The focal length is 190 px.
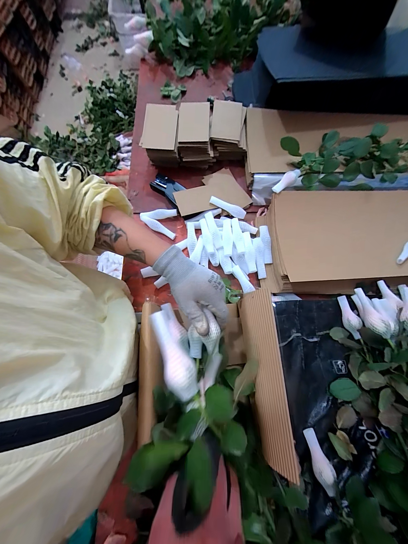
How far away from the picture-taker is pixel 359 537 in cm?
30.2

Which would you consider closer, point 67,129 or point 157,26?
point 157,26

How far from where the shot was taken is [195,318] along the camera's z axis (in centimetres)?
28.5

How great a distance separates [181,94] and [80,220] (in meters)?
0.67

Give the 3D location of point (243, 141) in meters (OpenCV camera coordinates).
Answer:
(0.111, -0.369, 0.540)

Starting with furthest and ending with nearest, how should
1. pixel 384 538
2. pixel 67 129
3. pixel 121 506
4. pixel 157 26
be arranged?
pixel 67 129 → pixel 157 26 → pixel 121 506 → pixel 384 538

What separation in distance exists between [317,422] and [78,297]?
19.30 inches

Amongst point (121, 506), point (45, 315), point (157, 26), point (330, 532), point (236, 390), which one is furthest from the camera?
point (157, 26)

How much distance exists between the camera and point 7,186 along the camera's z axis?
190 millimetres

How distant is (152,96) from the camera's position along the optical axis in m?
0.66

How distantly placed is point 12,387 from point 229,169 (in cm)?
61.5

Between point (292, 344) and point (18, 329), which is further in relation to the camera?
point (292, 344)

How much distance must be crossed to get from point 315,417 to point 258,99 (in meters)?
0.81

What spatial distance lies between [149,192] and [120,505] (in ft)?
2.26

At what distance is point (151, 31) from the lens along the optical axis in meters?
0.67

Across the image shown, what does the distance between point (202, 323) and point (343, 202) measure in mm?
472

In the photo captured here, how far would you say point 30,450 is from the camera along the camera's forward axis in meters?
0.12

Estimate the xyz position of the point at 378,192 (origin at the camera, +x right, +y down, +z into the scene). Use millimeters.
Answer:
(437, -199, 481)

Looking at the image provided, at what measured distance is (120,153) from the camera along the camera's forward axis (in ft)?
4.19

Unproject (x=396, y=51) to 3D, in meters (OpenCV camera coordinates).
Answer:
(0.615, -0.706, 0.614)

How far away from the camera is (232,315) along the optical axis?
0.36 metres

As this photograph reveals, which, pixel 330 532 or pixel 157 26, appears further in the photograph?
pixel 157 26

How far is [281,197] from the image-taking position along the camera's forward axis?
46.6 cm
